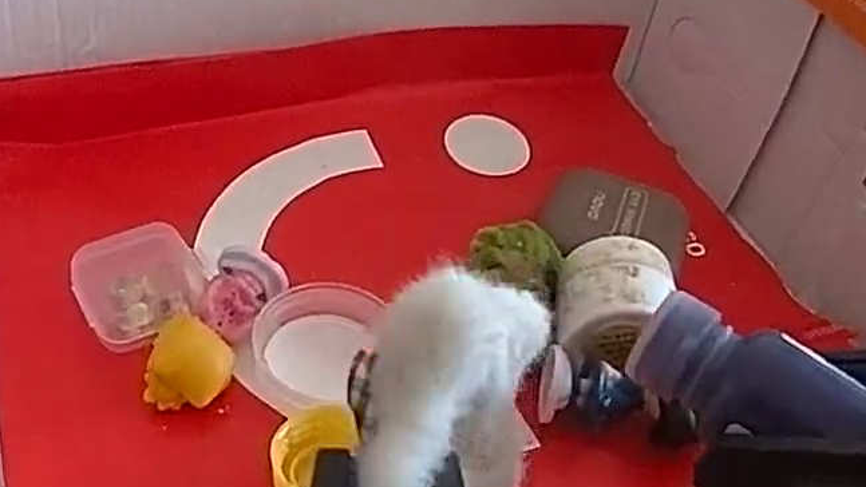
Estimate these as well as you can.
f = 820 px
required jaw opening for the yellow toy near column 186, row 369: 21 millimetres
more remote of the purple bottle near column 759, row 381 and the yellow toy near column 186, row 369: the yellow toy
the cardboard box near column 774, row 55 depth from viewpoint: 268 millimetres
